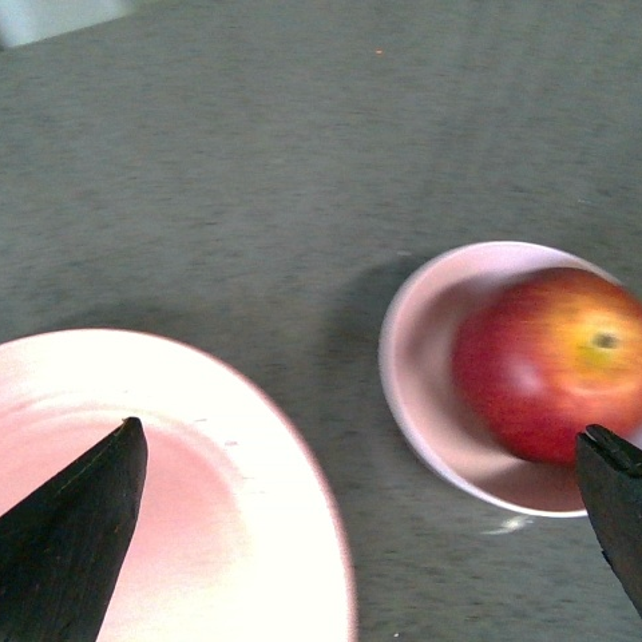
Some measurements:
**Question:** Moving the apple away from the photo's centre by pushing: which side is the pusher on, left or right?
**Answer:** left

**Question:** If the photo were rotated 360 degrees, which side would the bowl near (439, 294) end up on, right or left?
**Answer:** right

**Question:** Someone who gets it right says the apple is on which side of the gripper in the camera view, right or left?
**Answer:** right

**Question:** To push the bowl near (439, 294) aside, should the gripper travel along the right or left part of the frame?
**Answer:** right

